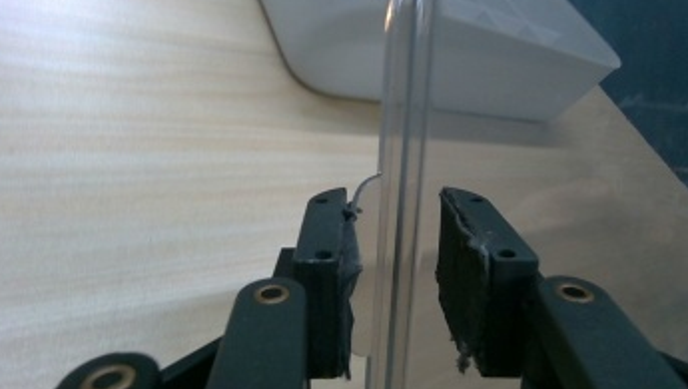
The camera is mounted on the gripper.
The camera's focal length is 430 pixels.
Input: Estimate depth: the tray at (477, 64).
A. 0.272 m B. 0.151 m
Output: B. 0.151 m
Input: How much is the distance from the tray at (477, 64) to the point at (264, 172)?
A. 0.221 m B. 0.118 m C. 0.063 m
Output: B. 0.118 m
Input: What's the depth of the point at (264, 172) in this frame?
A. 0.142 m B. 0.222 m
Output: B. 0.222 m
